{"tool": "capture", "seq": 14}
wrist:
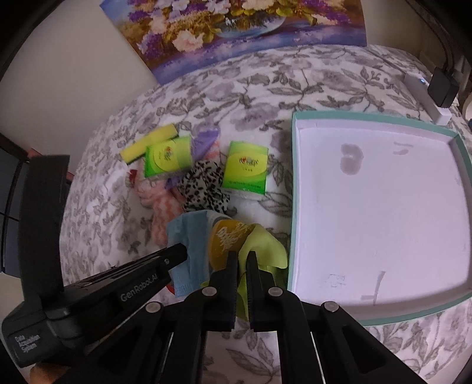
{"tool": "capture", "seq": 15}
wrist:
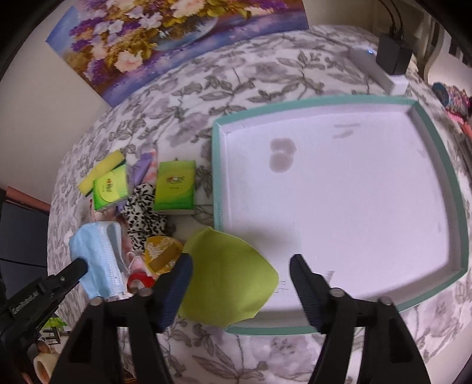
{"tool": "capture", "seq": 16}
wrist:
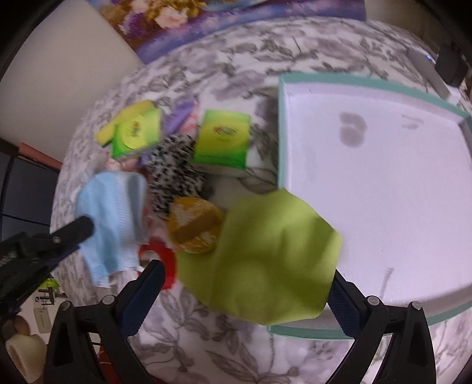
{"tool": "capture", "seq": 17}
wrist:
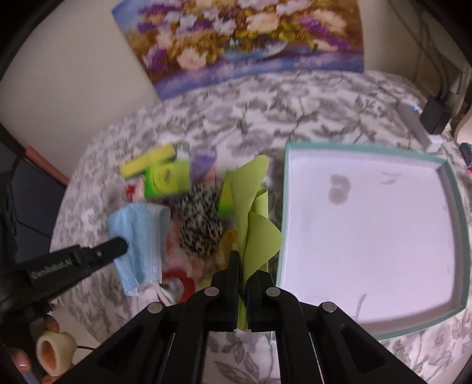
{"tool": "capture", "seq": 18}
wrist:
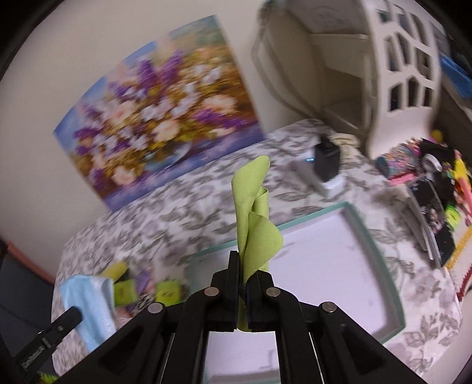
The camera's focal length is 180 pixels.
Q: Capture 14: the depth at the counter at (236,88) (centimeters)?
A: Seen from the camera, the counter at (236,88) lies at a depth of 27.9 centimetres.
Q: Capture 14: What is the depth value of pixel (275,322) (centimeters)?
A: From where the picture was taken, pixel (275,322) is about 6.6 centimetres away.
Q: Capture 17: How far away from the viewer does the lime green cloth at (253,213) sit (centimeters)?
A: The lime green cloth at (253,213) appears at a camera distance of 11.8 centimetres.
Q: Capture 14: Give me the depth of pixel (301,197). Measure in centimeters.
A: From the lens, pixel (301,197) is about 18.9 centimetres away.
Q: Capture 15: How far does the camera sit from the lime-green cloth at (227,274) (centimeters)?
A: The lime-green cloth at (227,274) has a depth from the camera of 12.9 centimetres.
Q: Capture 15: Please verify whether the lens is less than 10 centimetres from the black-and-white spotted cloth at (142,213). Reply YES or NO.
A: NO
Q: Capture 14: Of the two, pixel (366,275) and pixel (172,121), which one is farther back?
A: From the camera's viewpoint, the farther of pixel (366,275) and pixel (172,121) is pixel (172,121).
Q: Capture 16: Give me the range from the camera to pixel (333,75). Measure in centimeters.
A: Relative to the camera, pixel (333,75) sits at a depth of 12.6 centimetres.
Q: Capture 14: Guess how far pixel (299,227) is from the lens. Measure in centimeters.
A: The depth of pixel (299,227) is 18.1 centimetres.
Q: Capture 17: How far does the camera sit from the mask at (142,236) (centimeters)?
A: The distance between the lens and the mask at (142,236) is 15.8 centimetres.
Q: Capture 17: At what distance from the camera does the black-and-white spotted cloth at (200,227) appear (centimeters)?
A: Relative to the camera, the black-and-white spotted cloth at (200,227) sits at a depth of 20.2 centimetres.
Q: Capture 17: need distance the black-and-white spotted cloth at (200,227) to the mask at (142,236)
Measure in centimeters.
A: From the black-and-white spotted cloth at (200,227) to the mask at (142,236) it is 6.8 centimetres.
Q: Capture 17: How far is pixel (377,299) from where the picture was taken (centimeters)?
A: The camera sees pixel (377,299) at a depth of 14.0 centimetres.
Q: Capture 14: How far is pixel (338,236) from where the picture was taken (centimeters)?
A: Measured from the camera, pixel (338,236) is 16.3 centimetres away.
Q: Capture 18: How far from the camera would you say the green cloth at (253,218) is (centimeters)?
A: The green cloth at (253,218) lies at roughly 11.5 centimetres from the camera.
